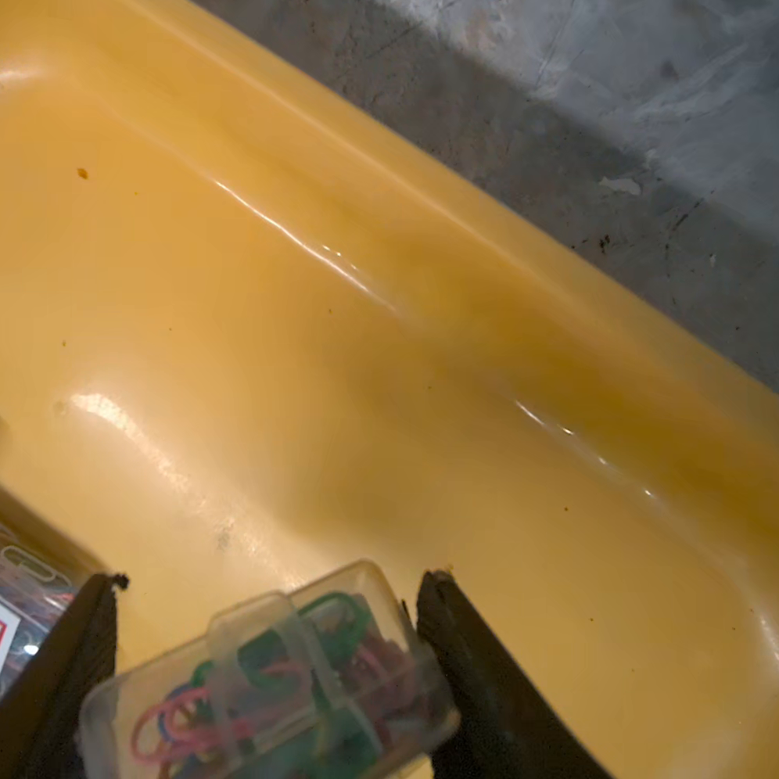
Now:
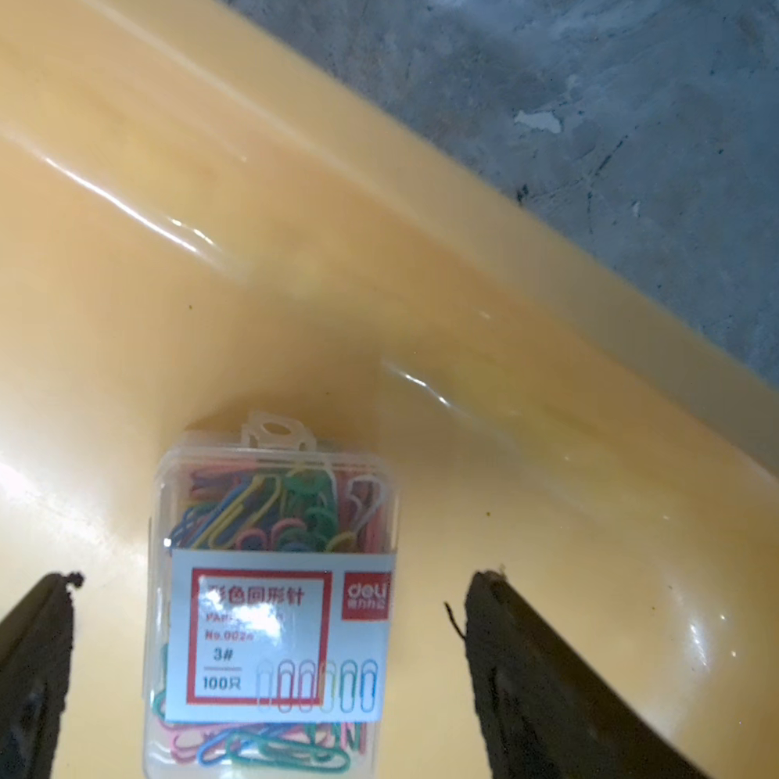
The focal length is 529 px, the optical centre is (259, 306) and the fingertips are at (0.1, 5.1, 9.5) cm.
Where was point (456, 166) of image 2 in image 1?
[540, 231]
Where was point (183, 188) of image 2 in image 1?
[332, 223]
